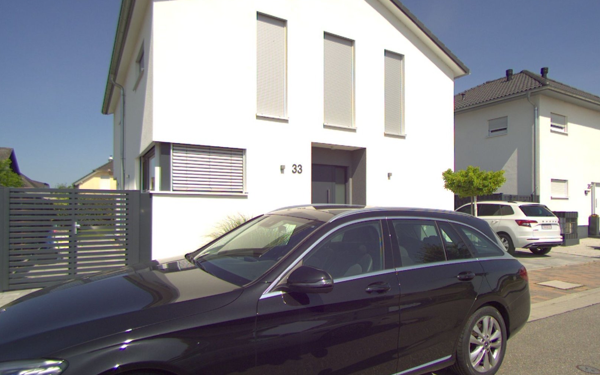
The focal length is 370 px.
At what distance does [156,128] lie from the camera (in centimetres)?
717

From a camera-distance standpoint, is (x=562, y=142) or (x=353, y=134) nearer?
(x=353, y=134)

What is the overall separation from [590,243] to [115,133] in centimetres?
1876

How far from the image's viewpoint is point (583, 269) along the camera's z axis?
8364mm

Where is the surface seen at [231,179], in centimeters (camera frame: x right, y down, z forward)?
(-152, -17, 807)

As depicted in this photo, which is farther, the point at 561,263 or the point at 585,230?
the point at 585,230

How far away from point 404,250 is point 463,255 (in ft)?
1.60

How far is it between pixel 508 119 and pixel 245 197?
13100mm

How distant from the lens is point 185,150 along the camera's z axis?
7580 millimetres

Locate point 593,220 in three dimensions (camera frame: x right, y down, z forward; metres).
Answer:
(13.18, 1.43, 16.43)

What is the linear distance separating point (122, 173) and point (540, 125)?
15.8 metres

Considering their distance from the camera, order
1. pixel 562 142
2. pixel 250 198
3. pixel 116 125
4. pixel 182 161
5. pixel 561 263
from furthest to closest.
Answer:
pixel 562 142
pixel 116 125
pixel 561 263
pixel 250 198
pixel 182 161

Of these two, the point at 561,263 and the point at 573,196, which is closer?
the point at 561,263

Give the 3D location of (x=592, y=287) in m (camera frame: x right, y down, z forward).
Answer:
(5.39, 1.76, 6.70)

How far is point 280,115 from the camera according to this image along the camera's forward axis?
8474 mm

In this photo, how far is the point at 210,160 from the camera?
7.82 m

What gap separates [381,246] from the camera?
2780 millimetres

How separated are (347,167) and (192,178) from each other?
4.49 metres

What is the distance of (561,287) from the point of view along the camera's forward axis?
651 cm

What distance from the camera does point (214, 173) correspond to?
7.86 m

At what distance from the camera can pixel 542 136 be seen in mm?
15051

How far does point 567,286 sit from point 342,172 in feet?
18.9

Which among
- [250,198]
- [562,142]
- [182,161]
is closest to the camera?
[182,161]
